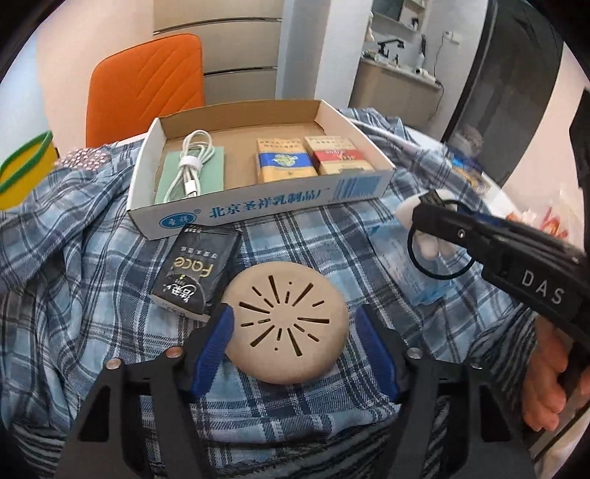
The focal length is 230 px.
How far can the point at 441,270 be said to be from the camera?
0.147 meters

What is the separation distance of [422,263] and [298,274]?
0.091 meters

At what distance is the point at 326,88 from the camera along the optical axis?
99.7 cm

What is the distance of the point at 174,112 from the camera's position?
0.397 m

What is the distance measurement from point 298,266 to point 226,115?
24.4 cm

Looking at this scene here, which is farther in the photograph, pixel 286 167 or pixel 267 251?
pixel 286 167

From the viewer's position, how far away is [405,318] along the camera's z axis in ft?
0.490

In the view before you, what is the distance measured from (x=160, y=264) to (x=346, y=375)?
0.518 feet

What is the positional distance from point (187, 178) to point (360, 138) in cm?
19.2

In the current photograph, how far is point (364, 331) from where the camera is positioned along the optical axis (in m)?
0.098

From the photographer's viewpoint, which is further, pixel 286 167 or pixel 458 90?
pixel 458 90

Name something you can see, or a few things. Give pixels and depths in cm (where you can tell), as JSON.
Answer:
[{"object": "cardboard box", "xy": [258, 206], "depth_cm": 18.0}, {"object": "black tissue pack", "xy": [199, 269], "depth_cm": 13.0}, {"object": "white cable", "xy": [191, 165]}, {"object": "clear-wrapped blue packet", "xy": [409, 265]}, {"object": "tan round disc", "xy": [286, 324], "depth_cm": 12.7}]

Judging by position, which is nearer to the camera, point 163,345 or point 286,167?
point 163,345

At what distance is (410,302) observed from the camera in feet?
0.515

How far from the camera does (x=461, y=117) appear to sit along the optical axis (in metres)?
1.288

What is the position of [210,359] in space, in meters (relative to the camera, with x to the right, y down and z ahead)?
(-0.034, 0.044, 0.078)

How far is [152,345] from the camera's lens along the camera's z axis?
117mm

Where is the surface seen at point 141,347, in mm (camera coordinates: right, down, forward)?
(-102, 65, 115)
